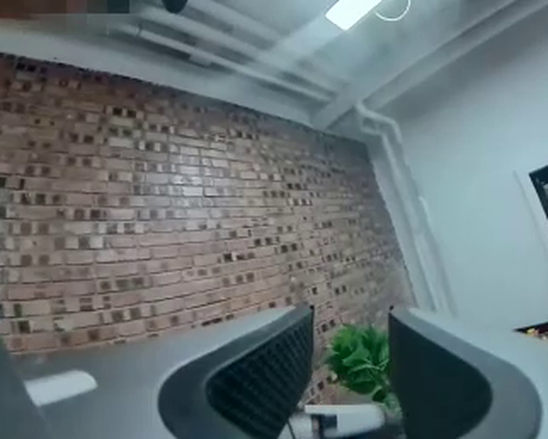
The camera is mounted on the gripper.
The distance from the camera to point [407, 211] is 209.6 centimeters.
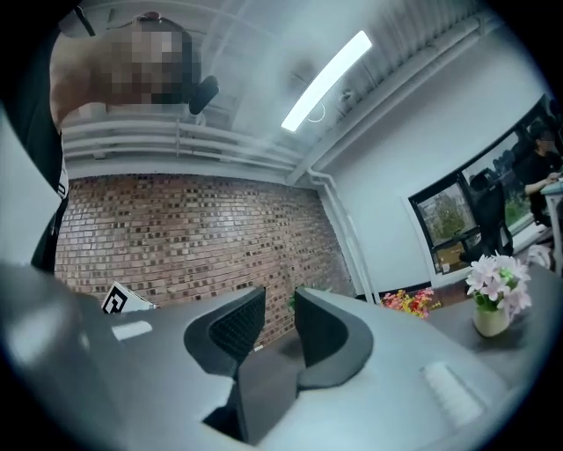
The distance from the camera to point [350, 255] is 224.2 centimeters.
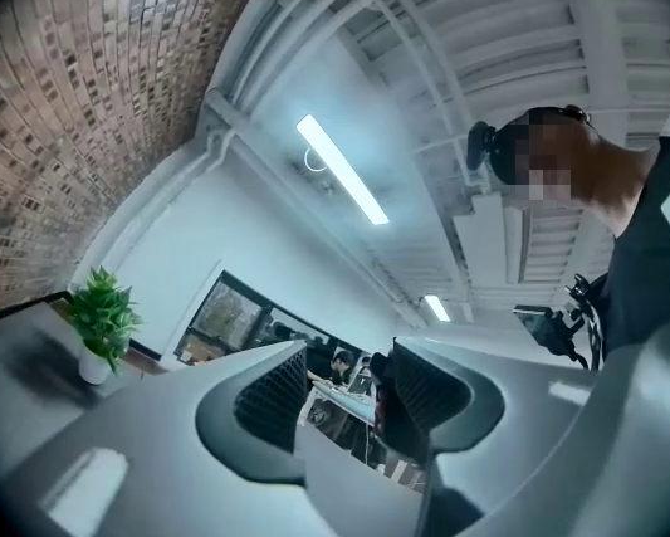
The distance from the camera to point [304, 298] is 305.3 centimeters.
